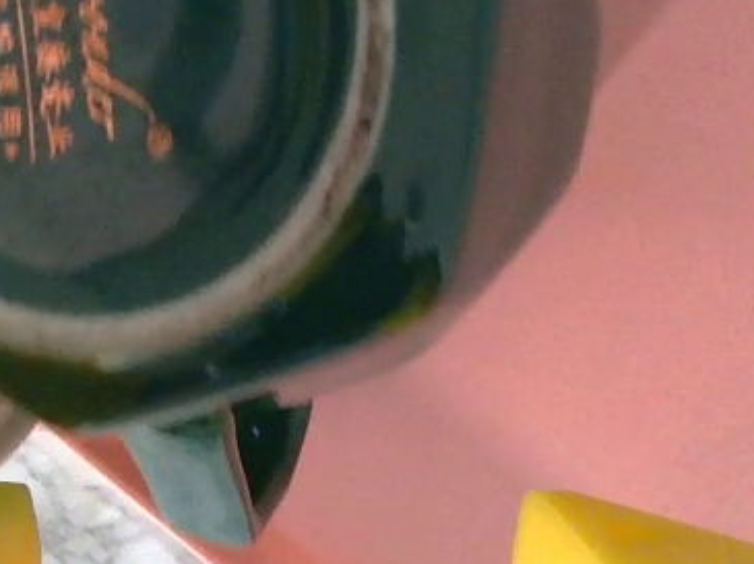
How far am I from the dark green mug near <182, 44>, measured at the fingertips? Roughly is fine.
6cm
